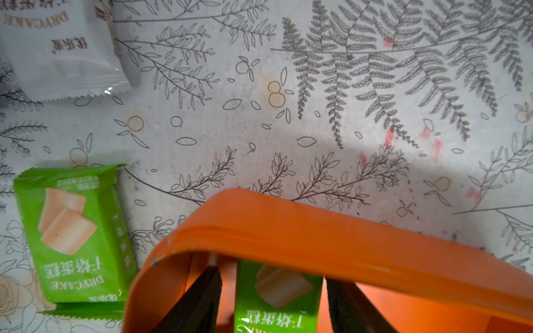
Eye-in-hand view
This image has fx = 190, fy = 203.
[request] Shifting the gripper to the camera's right: is that moving closer to the green packet seen at column 67, row 200?
[reply] no
[request] The white packet seen at column 56, row 35 would fall on which page of a book spread, left or right, if the image is printed as-is?
[reply] left
